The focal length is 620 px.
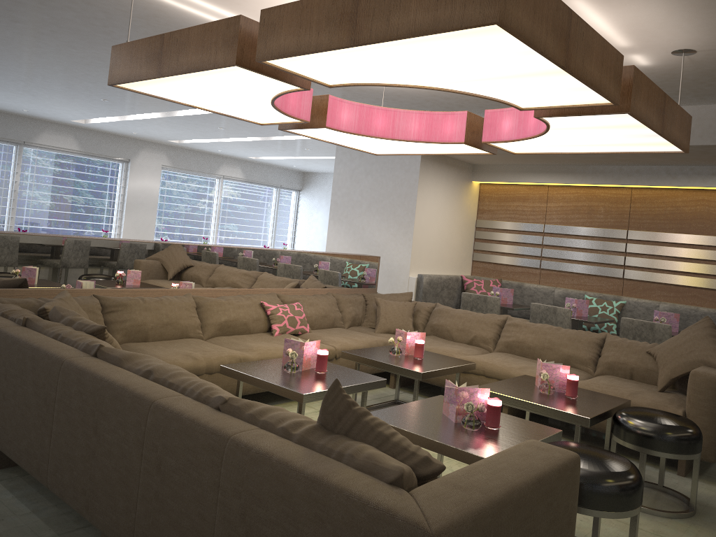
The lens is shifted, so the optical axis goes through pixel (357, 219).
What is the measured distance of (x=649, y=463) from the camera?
148 inches

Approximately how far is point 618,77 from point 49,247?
328cm

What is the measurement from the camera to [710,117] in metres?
4.84

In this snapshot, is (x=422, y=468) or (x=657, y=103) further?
(x=657, y=103)

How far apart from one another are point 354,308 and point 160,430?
360 centimetres

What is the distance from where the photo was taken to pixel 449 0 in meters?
2.02

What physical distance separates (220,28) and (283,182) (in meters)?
11.0

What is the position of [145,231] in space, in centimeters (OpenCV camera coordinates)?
(-388, 21, 1131)

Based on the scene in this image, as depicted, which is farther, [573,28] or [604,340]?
[604,340]

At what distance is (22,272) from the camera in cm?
362

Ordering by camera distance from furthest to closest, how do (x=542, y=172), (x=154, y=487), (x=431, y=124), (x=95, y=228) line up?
(x=95, y=228), (x=542, y=172), (x=431, y=124), (x=154, y=487)

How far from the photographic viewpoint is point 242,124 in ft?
27.0

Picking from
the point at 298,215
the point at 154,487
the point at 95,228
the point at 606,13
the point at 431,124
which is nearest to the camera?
the point at 154,487

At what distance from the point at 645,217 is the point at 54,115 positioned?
8080 mm

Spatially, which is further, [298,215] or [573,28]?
[298,215]

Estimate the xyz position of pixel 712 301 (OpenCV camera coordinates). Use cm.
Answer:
(335, 78, 586)

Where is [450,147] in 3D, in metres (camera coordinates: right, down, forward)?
(0.68, -0.53, 4.51)

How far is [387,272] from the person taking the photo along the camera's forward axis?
677 cm

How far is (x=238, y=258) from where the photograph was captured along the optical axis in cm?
483

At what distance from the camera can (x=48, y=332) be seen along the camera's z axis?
2.74m

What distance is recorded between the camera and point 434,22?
6.72 ft

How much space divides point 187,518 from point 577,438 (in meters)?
2.17

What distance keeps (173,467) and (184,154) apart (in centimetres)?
1060
